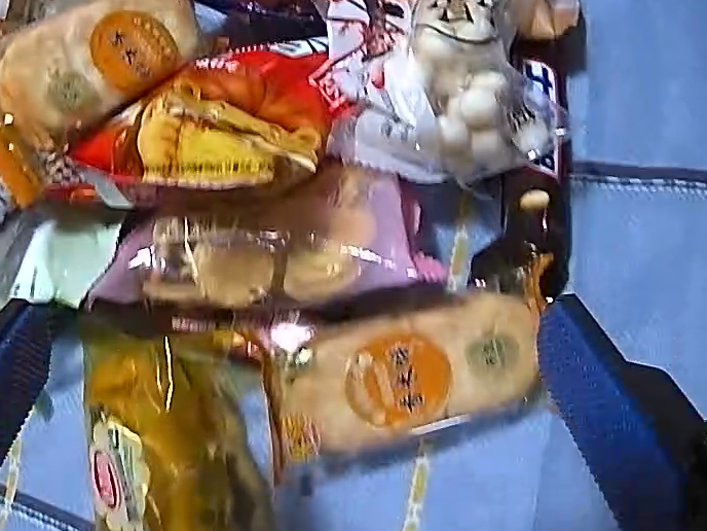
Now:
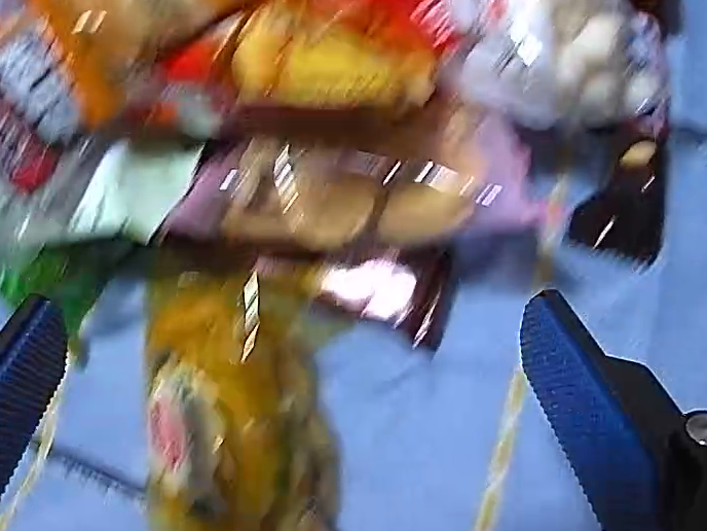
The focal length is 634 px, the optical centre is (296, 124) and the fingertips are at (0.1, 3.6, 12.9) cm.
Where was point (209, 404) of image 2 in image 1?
[136, 453]
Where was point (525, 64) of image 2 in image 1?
[409, 127]
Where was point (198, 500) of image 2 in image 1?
out of view
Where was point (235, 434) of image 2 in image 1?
[164, 479]
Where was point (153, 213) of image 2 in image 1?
[81, 282]
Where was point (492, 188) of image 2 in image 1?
[380, 249]
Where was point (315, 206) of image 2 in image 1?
[220, 272]
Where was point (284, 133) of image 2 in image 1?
[185, 208]
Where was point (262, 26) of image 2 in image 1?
[158, 113]
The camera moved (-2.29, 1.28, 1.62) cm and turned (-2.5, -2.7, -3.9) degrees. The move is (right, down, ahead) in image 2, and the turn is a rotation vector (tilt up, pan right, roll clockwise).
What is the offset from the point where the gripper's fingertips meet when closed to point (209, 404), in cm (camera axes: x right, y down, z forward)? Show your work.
In image 1: (136, 453)
Lens distortion: too large to triangulate
Depth by eye ≈ 16.0 cm
Right of the camera ≈ -2.4 cm
Down from the camera ≈ 7.6 cm
From the fingertips = (right, down, depth) − fingertips = (-2.4, 7.6, 16.0) − (0.1, 3.6, 12.9) = (-2.5, 4.0, 3.1) cm
Between the fingers? no
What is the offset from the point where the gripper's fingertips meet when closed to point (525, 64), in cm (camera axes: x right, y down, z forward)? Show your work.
In image 1: (409, 127)
Lens distortion: too large to triangulate
Depth by eye ≈ 16.8 cm
Right of the camera ≈ 6.4 cm
Down from the camera ≈ -1.7 cm
From the fingertips = (right, down, depth) − fingertips = (6.4, -1.7, 16.8) − (0.1, 3.6, 12.9) = (6.3, -5.3, 3.9) cm
Between the fingers? no
